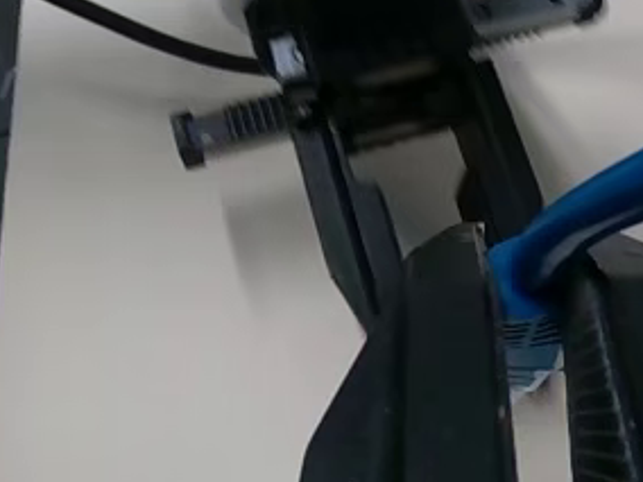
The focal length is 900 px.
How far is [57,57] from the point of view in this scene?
30.2 centimetres

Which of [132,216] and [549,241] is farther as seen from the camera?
[132,216]

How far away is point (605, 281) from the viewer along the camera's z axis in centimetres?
7.6

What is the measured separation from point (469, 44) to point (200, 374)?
100mm

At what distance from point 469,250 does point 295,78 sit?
0.108m

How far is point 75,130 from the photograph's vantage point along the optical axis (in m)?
0.280

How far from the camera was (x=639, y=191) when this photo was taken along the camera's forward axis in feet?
0.214

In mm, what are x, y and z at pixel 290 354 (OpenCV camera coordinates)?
(-7, 27, 217)

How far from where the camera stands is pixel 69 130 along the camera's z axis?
281mm

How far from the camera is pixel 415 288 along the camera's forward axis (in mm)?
78

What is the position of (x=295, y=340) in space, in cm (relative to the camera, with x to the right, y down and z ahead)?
(-0.6, 2.4, 22.0)

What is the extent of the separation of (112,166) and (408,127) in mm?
106

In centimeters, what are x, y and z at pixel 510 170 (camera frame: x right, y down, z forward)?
(4.0, -1.5, 18.7)

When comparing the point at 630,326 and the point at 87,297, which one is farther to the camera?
the point at 87,297

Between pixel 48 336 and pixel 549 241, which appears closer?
pixel 549 241

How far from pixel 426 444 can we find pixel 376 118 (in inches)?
5.37

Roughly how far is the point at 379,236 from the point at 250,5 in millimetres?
57

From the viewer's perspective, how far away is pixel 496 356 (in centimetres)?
7.1

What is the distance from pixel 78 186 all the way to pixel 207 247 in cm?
4.8

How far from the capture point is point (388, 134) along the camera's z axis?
7.84 inches

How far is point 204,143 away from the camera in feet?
0.660
